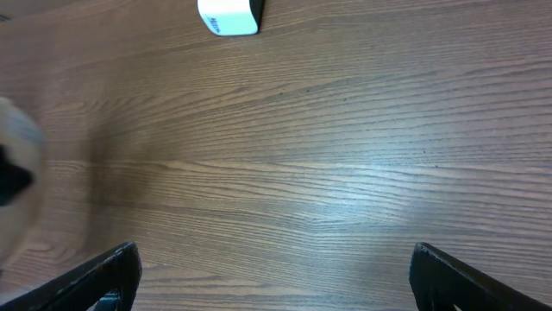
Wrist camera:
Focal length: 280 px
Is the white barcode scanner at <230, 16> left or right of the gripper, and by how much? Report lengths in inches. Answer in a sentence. Laterally, the white barcode scanner at <230, 16> lies away from the gripper tips by 2.7 inches to the left.
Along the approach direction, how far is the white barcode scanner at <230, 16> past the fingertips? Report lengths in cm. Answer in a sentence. The axial distance from the jaws to the white barcode scanner at <230, 16> is 39.8 centimeters.
